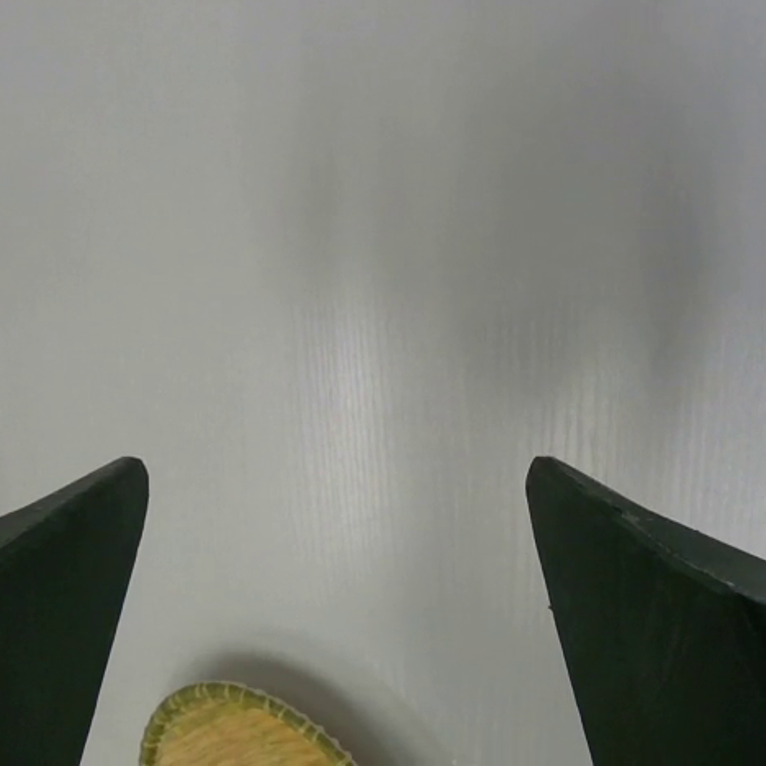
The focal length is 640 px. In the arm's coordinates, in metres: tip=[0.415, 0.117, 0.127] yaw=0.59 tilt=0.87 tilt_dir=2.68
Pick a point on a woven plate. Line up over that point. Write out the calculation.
Woven plate: pixel (215, 724)
Going straight down, the gripper lands at: (483, 396)
Offset right in the image ≈ -0.136 m
Offset up in the image ≈ -0.186 m
Image right, in the arm's axes = (cos(yaw), sin(yaw)) = (cos(0.59), sin(0.59)) = (0.831, 0.556)
Image up, in the arm's axes = (-sin(yaw), cos(yaw)) = (-0.556, 0.831)
Move = offset right × image right + offset up × image up = -0.136 × (0.831, 0.556) + (-0.186) × (-0.556, 0.831) = (-0.010, -0.230) m
Goal = tip + move = (0.415, 0.117) + (-0.010, -0.230) = (0.405, -0.113) m
Length of the move = √((-0.010)² + (-0.230)²) = 0.230 m
Lined up before moving (within 0.02 m)? 0.230 ≥ 0.02, so no
